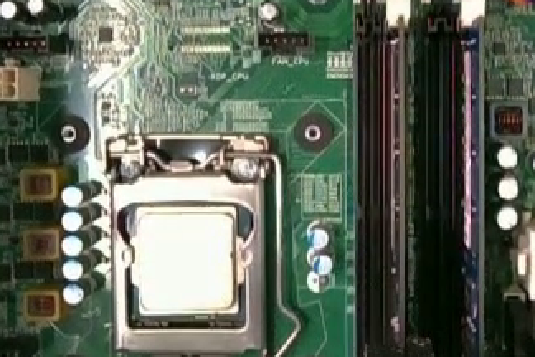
the CPU socket span across ... 45 millimeters
the CPU socket longest dimension ... 66 millimeters
range the motherboard at (203, 42) to the CPU socket at (189, 261) ... 66 millimeters
